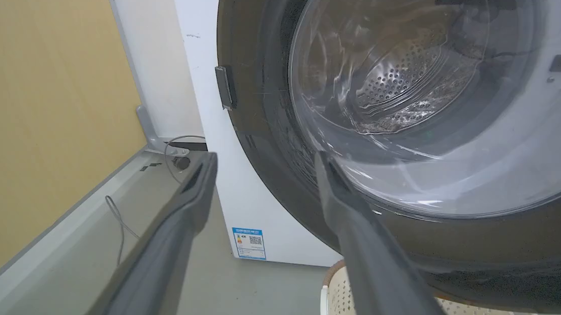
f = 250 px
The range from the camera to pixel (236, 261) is 65cm.
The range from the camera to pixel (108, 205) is 86cm.
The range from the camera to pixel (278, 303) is 56cm.
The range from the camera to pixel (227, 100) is 34cm.
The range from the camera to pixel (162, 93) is 98cm.
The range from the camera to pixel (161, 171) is 102cm.
